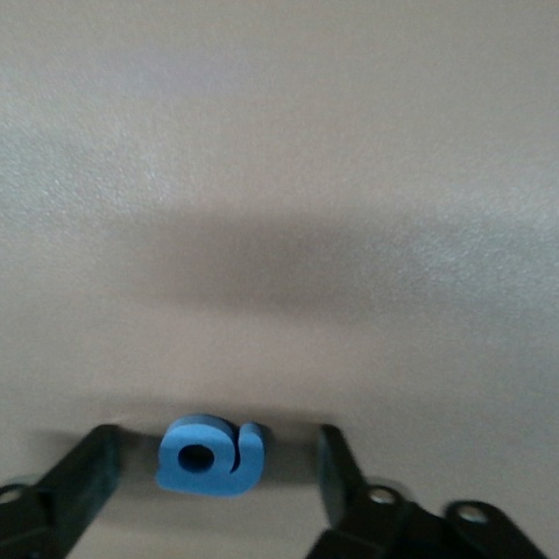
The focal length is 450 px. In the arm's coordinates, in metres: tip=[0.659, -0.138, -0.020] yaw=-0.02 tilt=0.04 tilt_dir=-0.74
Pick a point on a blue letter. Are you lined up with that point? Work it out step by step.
Blue letter: pixel (210, 455)
Going straight down, the gripper lands at: (216, 455)
Error right in the image ~ -0.001 m
Error up in the image ~ 0.008 m
Image right, in the arm's axes = (cos(yaw), sin(yaw)) = (cos(-0.02), sin(-0.02)) = (1.000, -0.020)
Image up, in the arm's axes = (-sin(yaw), cos(yaw)) = (0.020, 1.000)
Move = error right * image right + error up * image up = -0.001 * (1.000, -0.020) + 0.008 * (0.020, 1.000) = (-0.001, 0.008) m
New position = tip + move = (0.659, -0.138) + (-0.001, 0.008) = (0.658, -0.130) m
Length of the move = sqrt((-0.001)**2 + 0.008**2) = 0.008 m
Lined up (within 0.02 m)? 0.008 < 0.02, so yes
